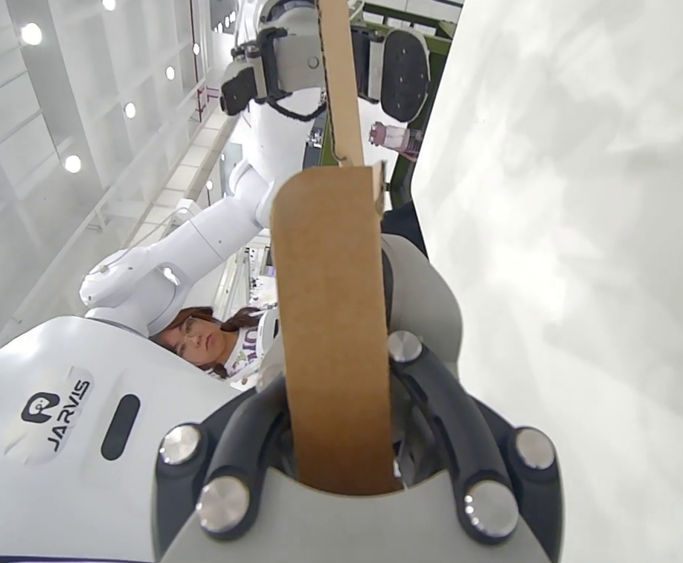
Is the spot at <454, 271> nearer than 40cm to the camera or not? No
please estimate depth for the spot at <63, 513>
I need it in centimetres. Number only. 34.4
Give the depth of the spot at <643, 142> relative to the camera. I need it in centimetres. Number only. 20.3
Tell me how far into the scene the spot at <24, 132> sits, measured from the camera. I need it in centimetres. Number only. 412.7
Checking: how far is the spot at <152, 166> from my camera right now (centimetres)? Number only. 600.5
So how far is the spot at <314, 195> from the spot at <454, 271> (centimetres)? Number only. 46.8
If I'm looking through this camera, how far away is the spot at <314, 195> (centimetres)? Number only. 7.3
